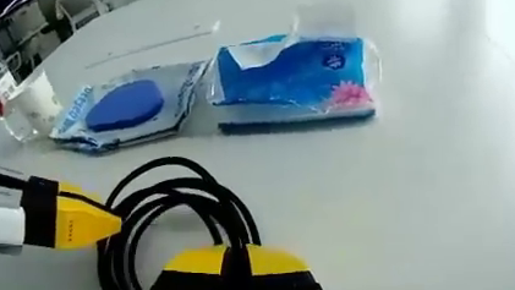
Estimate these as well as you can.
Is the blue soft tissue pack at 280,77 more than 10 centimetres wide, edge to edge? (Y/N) N
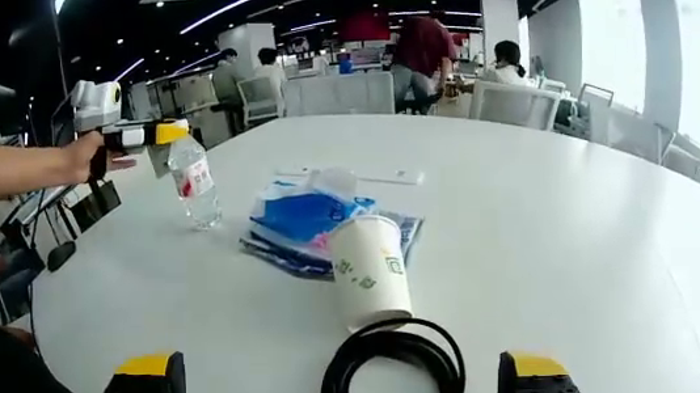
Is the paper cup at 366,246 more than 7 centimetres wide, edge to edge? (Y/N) N
